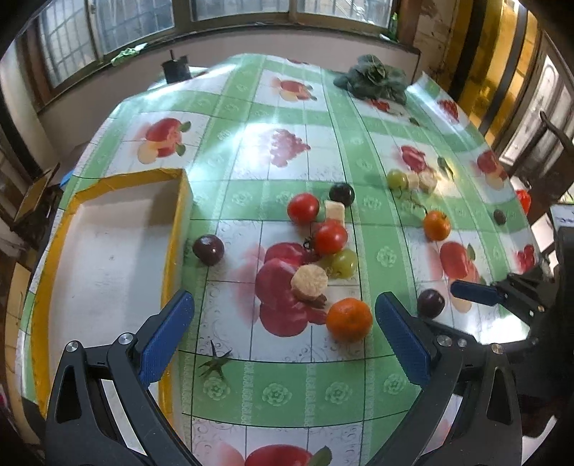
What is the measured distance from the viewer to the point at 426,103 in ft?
1.366

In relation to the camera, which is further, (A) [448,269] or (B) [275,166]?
(B) [275,166]

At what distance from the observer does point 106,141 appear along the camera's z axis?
10.20 inches

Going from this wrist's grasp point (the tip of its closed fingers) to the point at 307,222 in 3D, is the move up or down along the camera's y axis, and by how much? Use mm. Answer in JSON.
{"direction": "up", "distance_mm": 46}

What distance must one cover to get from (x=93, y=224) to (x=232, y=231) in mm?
197

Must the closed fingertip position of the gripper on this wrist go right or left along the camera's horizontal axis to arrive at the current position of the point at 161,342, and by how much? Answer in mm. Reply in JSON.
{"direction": "left", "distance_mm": 50}

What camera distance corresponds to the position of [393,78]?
1.227ft

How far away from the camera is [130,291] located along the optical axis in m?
0.177

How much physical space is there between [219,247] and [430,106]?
591 mm

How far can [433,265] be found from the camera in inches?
8.05

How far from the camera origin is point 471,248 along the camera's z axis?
8.48 inches

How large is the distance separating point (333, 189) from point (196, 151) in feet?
0.665

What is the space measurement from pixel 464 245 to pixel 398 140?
21.1 centimetres

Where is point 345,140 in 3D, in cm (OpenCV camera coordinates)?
(9.4, -14.5, 31.1)

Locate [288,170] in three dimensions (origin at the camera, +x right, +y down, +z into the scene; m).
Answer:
(0.006, -0.080, 0.268)

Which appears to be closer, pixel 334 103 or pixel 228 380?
pixel 228 380

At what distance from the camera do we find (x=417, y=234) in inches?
8.85

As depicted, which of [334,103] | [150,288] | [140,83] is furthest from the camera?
[140,83]

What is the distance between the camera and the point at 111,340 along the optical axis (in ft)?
0.485

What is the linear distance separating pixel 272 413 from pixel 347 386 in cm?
6.4

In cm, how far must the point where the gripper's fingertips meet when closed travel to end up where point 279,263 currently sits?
7.4

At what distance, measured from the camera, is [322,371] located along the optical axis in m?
0.152

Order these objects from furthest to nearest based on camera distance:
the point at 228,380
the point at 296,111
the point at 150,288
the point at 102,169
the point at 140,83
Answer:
1. the point at 140,83
2. the point at 296,111
3. the point at 102,169
4. the point at 150,288
5. the point at 228,380

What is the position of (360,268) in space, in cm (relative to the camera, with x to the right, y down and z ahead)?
(7.3, 3.3, 20.2)

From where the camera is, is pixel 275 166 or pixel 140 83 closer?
pixel 275 166

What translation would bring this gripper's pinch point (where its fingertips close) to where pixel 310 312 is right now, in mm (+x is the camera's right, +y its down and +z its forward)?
(22, 32, 49)

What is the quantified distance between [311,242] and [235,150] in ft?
0.602
